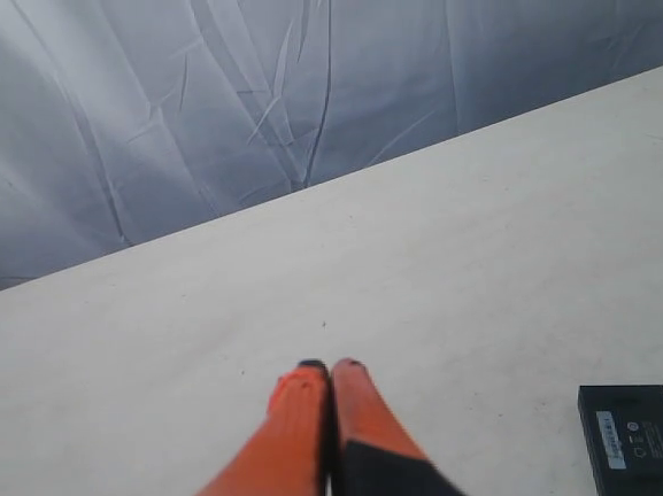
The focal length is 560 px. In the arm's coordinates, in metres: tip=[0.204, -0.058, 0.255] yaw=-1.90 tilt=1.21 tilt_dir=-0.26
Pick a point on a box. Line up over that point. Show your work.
Box: at (638, 450)
Spot straight below the gripper: below the picture
Error right in the picture ≈ 0.145 m
Error up in the picture ≈ 0.113 m
Picture right, in the arm's axes = (cos(yaw), sin(yaw)) = (cos(-1.90), sin(-1.90)) = (-0.323, -0.946)
Picture up, in the arm's axes = (-sin(yaw), cos(yaw)) = (0.946, -0.323)
Move = error right * picture right + error up * picture up = 0.145 * (-0.323, -0.946) + 0.113 * (0.946, -0.323) = (0.060, -0.174) m
Goal = tip + move = (0.204, -0.058) + (0.060, -0.174) = (0.264, -0.232) m
Distance to move = sqrt(0.060^2 + (-0.174)^2) = 0.184 m
Lined up to begin with (within 0.02 m)? 0.184 >= 0.02, so no
